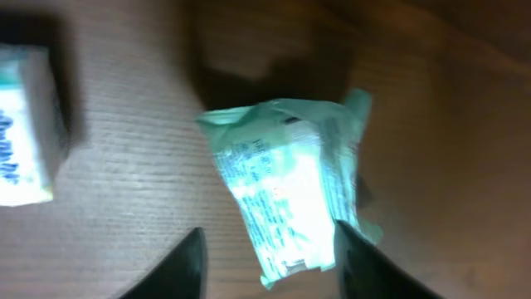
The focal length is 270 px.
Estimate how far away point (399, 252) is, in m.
0.233
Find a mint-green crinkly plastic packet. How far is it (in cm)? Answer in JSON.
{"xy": [284, 140], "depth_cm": 11.5}
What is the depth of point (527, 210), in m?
0.267
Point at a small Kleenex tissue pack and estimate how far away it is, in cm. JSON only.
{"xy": [31, 129], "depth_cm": 8.7}
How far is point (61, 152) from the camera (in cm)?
11.1
